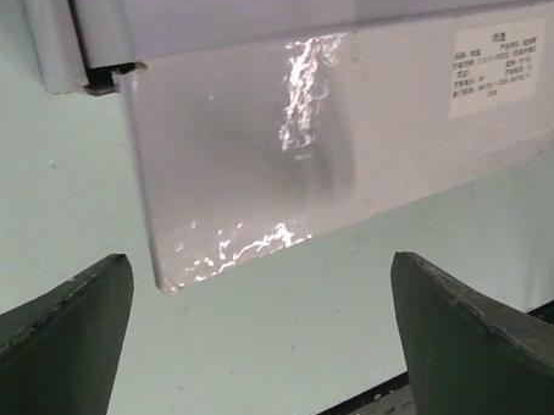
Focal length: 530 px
Q: How much left-right adjustment before the fingers are lined up with the box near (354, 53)?
A. 26 mm to the left
B. 26 mm to the right
A: B
Q: Along the approach direction, how far must the gripper still advance to reach the box?
A. 145 mm
B. 80 mm
C. 44 mm
A: C
